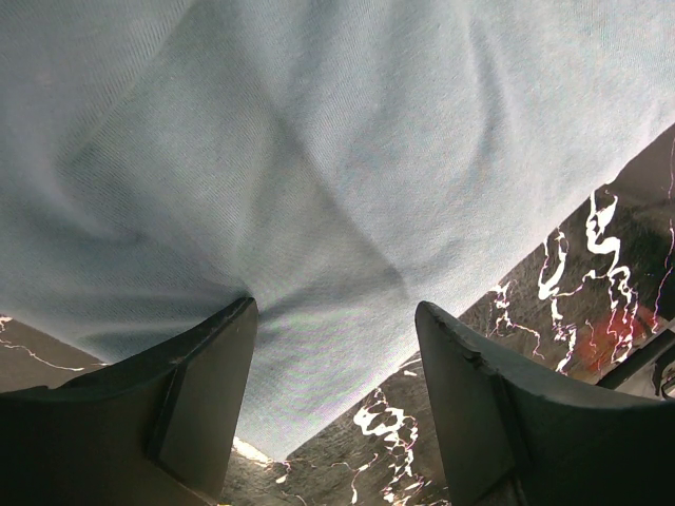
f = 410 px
- Give the straight-line distance between the cloth at (345, 162) and the tool tip. Report lengths in meters.
- about 0.053 m
